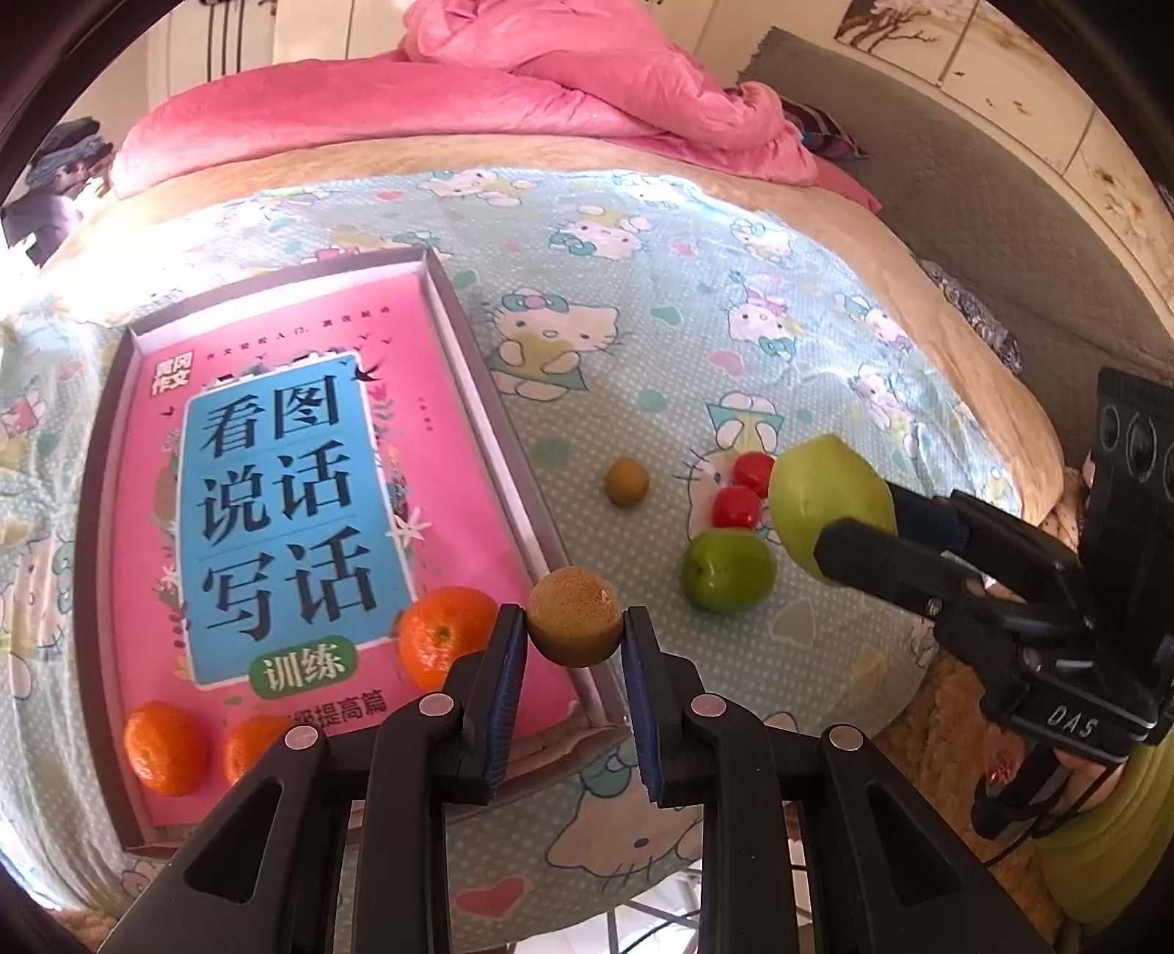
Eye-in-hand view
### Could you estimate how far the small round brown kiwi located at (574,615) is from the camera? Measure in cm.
Roughly 11.1 cm from the viewpoint.

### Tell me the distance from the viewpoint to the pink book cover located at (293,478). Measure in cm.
The camera is 18.7 cm from the pink book cover located at (293,478).

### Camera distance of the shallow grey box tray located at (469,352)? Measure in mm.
Its depth is about 223 mm.

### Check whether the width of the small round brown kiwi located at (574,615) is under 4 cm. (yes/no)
Yes

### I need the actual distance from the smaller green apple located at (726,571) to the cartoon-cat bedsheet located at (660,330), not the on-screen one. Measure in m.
0.203 m

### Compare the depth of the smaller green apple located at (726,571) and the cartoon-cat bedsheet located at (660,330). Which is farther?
The cartoon-cat bedsheet, by depth.

